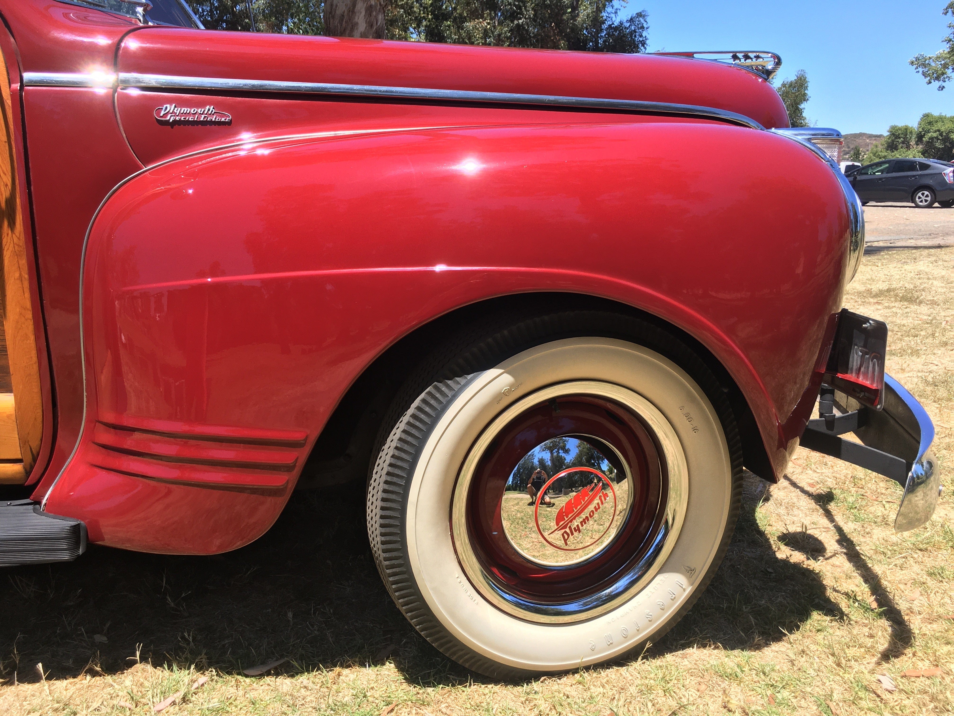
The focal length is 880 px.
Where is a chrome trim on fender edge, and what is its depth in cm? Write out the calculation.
Pixel: (378, 90)
Edge pixels: (23, 78), (756, 124)
Apparent size = sqrt((756 - 23)^2 + (124 - 78)^2) = 734 px
Physical size ≈ 150.3 cm
Distance = focal length * physical size / apparent size = 880 * 150.3 / 734 = 180.2 cm
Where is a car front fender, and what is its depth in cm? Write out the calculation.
Pixel: (395, 260)
Edge pixels: (86, 369), (841, 197)
Apparent size = sqrt((841 - 86)^2 + (369 - 197)^2) = 774 px
Physical size ≈ 143.0 cm
Distance = focal length * physical size / apparent size = 880 * 143.0 / 774 = 162.6 cm
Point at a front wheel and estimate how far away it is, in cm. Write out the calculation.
Pixel: (582, 509)
Edge pixels: (402, 609), (708, 371)
Apparent size = sqrt((708 - 402)^2 + (609 - 371)^2) = 388 px
Physical size ≈ 79.6 cm
Distance = focal length * physical size / apparent size = 880 * 79.6 / 388 = 180.5 cm
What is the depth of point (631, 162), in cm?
168.3
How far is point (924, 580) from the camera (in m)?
2.21
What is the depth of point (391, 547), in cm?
171.6
